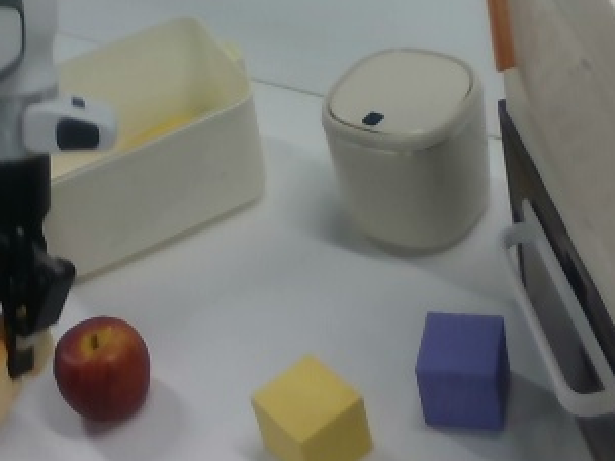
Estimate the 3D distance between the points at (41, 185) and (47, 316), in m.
0.102
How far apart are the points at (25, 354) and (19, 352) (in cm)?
0.5
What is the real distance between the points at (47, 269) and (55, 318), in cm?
4.6
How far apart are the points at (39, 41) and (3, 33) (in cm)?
6.2
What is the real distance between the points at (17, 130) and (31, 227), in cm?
8.0
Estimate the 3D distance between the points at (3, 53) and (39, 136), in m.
0.087
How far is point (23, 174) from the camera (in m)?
0.889
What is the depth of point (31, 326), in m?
0.906
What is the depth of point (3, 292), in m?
0.913
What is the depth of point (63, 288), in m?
0.904
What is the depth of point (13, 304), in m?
0.918
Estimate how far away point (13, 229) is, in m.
0.895
